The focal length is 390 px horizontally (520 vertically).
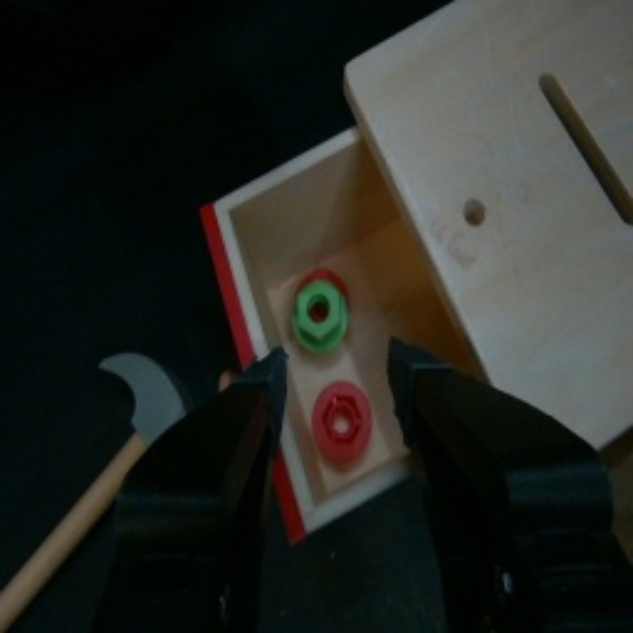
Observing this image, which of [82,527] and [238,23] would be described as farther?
[238,23]

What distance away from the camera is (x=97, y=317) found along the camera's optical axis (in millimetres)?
231

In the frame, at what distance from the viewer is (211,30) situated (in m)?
0.279

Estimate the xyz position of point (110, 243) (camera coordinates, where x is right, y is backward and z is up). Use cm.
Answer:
(-13.1, -24.3, 3.3)

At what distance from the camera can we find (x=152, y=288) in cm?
23.4

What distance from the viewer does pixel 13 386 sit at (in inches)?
8.82

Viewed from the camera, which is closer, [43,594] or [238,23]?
[43,594]

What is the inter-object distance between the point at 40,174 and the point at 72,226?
4.1cm

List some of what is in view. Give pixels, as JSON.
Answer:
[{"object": "green nut", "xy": [317, 312]}, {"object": "red nut", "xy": [339, 426]}]

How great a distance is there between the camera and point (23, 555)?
0.663 ft

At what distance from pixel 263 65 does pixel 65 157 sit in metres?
0.142

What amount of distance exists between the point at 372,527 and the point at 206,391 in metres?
0.105

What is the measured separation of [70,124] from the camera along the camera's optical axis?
0.266m

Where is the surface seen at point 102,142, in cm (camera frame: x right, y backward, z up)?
(-14.7, -26.1, 8.8)

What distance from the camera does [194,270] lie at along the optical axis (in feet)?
0.771

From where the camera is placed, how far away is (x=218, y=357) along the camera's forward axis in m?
0.222

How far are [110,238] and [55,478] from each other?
10.9 cm
